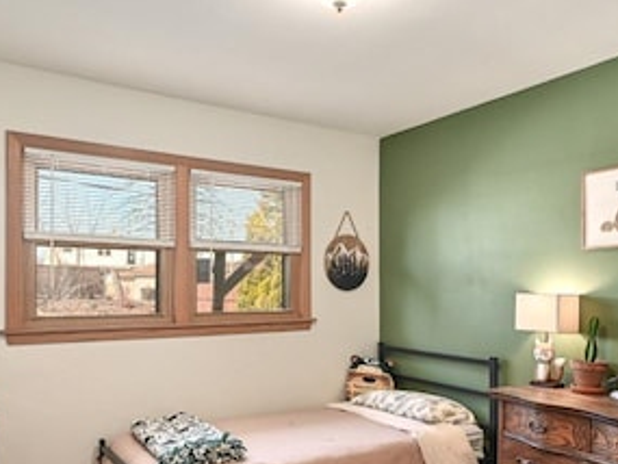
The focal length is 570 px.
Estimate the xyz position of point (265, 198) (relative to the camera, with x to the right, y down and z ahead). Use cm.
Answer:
(-30, -22, 408)

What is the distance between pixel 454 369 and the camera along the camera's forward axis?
3.78m

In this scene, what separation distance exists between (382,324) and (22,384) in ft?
8.42

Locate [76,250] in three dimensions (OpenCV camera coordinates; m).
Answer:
(-1.36, 0.13, 3.38)

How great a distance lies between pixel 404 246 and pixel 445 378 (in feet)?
3.41

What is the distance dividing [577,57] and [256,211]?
2169 mm

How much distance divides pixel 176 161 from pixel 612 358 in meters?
2.75

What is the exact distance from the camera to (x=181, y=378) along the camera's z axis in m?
3.51

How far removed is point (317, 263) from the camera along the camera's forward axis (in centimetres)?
420

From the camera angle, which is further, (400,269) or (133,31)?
(400,269)

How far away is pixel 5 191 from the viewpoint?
3107 millimetres

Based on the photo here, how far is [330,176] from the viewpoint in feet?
14.2

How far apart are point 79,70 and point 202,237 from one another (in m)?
1.19

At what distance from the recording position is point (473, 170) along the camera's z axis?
12.5ft

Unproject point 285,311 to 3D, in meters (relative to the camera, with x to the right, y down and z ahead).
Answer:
(-0.17, 0.59, 4.08)

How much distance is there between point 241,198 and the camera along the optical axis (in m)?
3.96

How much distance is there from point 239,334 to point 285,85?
5.31 ft

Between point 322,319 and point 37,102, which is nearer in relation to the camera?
point 37,102

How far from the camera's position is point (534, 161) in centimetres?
341

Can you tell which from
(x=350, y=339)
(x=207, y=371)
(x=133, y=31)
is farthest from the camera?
(x=350, y=339)

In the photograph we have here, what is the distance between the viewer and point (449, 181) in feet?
13.0

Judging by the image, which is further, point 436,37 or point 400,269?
point 400,269

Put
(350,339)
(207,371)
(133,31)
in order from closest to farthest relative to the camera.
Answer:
(133,31), (207,371), (350,339)
